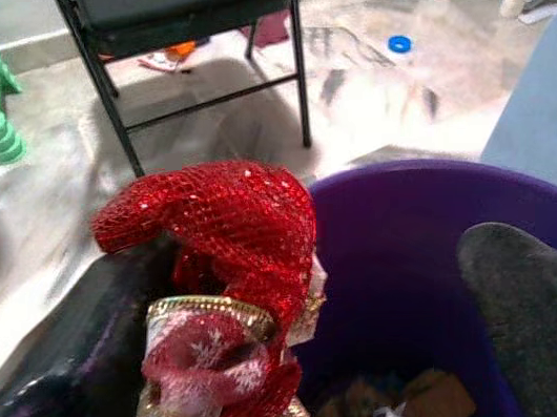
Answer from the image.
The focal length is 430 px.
The distance between the lens and the surface at (490, 237) is 3.6 inches.
The surface at (236, 338) and the surface at (427, 196) differ in depth, and the closer of them is the surface at (236, 338).
Comparing the surface at (282, 150) and the surface at (151, 67), the smaller distance from the camera belongs to the surface at (282, 150).
As far as I can tell, the surface at (293, 43) is 36.2 inches from the camera.
The camera sees the surface at (178, 12) at a depth of 31.7 inches.
